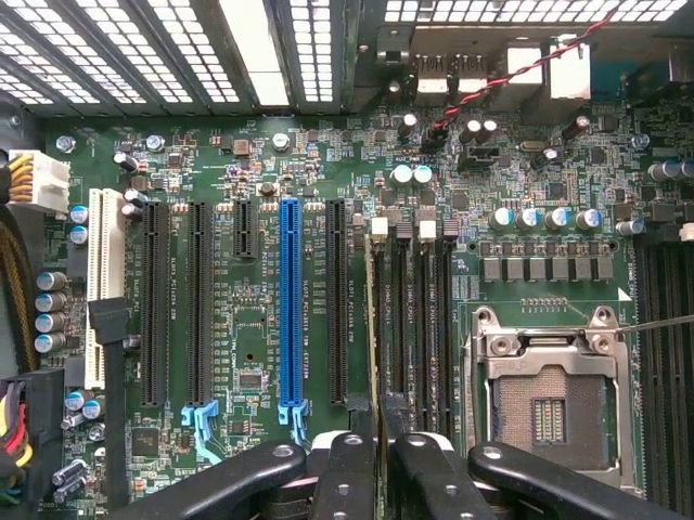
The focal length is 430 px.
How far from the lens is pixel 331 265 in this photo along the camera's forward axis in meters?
0.191

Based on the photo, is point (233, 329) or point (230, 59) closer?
point (230, 59)

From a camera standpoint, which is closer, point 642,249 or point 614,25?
point 614,25

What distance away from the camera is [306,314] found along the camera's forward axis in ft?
0.644

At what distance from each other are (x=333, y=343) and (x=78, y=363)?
0.115 meters

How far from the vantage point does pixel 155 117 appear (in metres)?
0.201

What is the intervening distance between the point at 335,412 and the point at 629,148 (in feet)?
0.614

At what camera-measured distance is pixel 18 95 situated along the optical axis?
0.586 ft

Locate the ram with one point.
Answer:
(372, 326)

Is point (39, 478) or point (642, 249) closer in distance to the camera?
point (39, 478)

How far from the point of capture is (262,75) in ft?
0.549

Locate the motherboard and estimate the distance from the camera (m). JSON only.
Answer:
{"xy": [246, 337], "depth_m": 0.195}

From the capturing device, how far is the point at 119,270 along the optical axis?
0.623 feet

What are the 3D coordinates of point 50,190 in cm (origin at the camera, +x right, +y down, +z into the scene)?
(-12.8, -3.3, 18.3)

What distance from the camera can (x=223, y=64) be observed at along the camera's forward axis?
0.157 m

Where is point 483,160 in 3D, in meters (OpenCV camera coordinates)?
(0.061, -0.046, 0.189)

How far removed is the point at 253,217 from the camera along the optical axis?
0.192m

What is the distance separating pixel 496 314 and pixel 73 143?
213mm

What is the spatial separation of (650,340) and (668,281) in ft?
0.096
